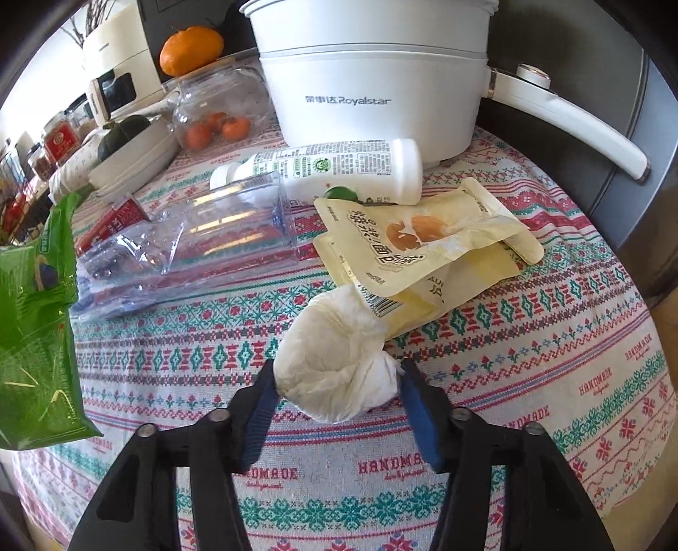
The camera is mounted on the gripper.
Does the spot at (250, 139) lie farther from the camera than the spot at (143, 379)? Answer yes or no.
Yes.
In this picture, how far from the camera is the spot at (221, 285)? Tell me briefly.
The depth of the spot at (221, 285) is 167 mm.
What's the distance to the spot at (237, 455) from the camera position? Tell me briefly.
The distance from the camera to the spot at (237, 455) is 61 mm.
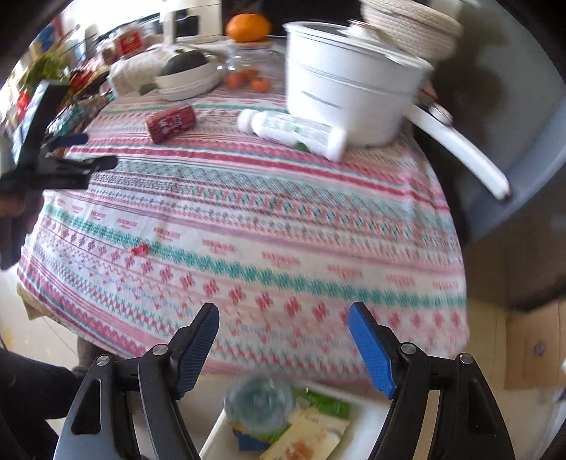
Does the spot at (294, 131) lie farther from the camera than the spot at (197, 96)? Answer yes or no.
No.
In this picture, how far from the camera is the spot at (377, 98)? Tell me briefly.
The depth of the spot at (377, 98) is 219 mm.
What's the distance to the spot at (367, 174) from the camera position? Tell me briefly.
The distance from the camera to the spot at (367, 174) is 291 mm.
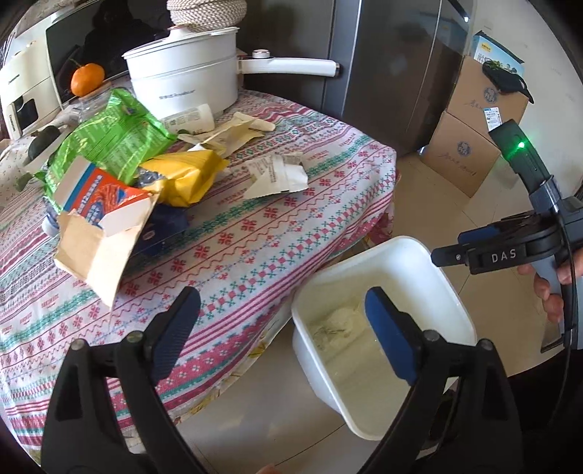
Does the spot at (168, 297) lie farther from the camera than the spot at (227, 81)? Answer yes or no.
No.
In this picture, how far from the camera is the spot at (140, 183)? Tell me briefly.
The depth of the spot at (140, 183) is 203 mm.
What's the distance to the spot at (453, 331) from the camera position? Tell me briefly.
The distance from the camera to the spot at (453, 331) is 242 mm.
